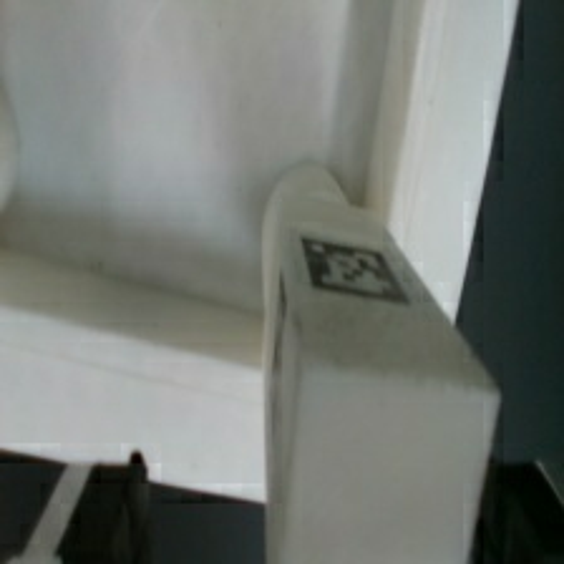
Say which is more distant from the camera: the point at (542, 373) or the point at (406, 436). Between the point at (542, 373) and the point at (406, 436), the greater distance from the camera belongs to the point at (542, 373).
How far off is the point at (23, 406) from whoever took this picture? The estimated depth of the point at (23, 406) from the camera is 11.9 cm.
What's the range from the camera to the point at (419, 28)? From the viewpoint of this photo, the point at (419, 28) is 11.1 cm away.
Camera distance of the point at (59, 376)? The camera sees the point at (59, 376) at a depth of 11.8 cm.
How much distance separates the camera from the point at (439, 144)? The point at (439, 144) has a depth from the camera of 11.7 cm.
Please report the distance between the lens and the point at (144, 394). The point at (144, 394) lies at roughly 12.2 cm from the camera.
